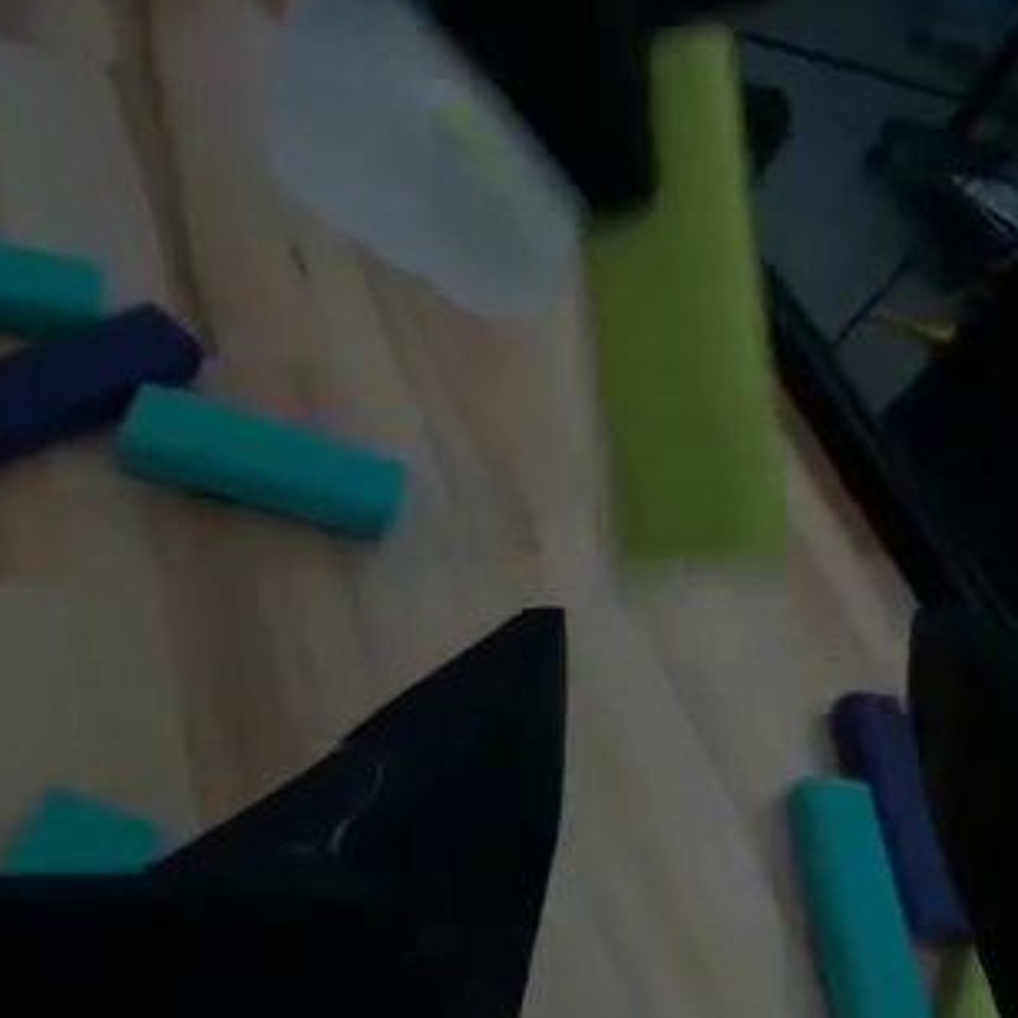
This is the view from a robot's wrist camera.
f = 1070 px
Suppose a light puff of air blows the yellow-green block at [675, 262] slightly toward the camera's right. Do the yellow-green block at [675, 262] and the dark purple block at [51, 391] end up closer together or further apart?
further apart
To place a cup beside the dark purple block at [51, 391] on the side away from the yellow-green block at [675, 262], should it go left or right of the dark purple block at [51, 391] in the image?
left
Suppose a sound pulse were emitted from the camera. Which would it hit sooner, the dark purple block at [51, 391] or the yellow-green block at [675, 262]?
the yellow-green block
